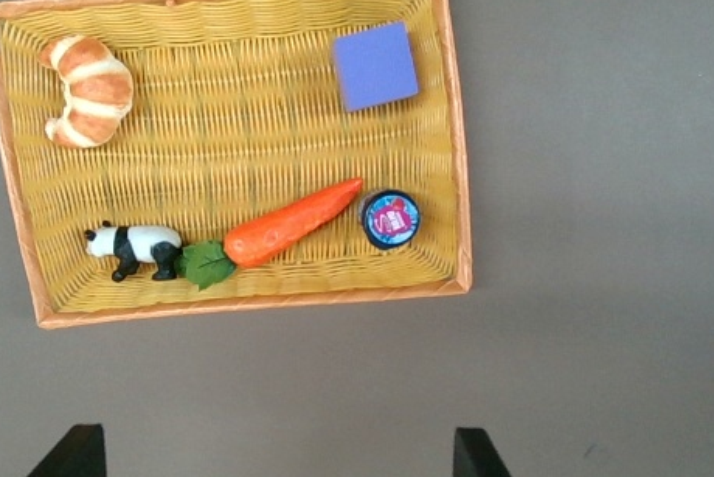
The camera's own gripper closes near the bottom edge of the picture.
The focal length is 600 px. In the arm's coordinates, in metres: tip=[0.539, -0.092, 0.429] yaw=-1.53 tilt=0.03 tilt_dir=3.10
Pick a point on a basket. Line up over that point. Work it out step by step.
Basket: pixel (238, 128)
Spot straight below the gripper: (307, 250)
Gap right in the image: about -0.063 m
Gap up in the image: about 0.118 m
Image right, in the arm's axes = (cos(yaw), sin(yaw)) = (cos(-1.53), sin(-1.53)) = (0.041, -0.999)
Image up, in the arm's axes = (-sin(yaw), cos(yaw)) = (0.999, 0.041)
Move = gap right * image right + gap up * image up = -0.063 * (0.041, -0.999) + 0.118 * (0.999, 0.041) = (0.115, 0.068) m
Target = tip + move = (0.539, -0.092) + (0.115, 0.068) = (0.654, -0.024) m
Distance to move = sqrt(0.115^2 + 0.068^2) = 0.134 m
Lined up before moving (within 0.02 m)? 0.134 >= 0.02, so no
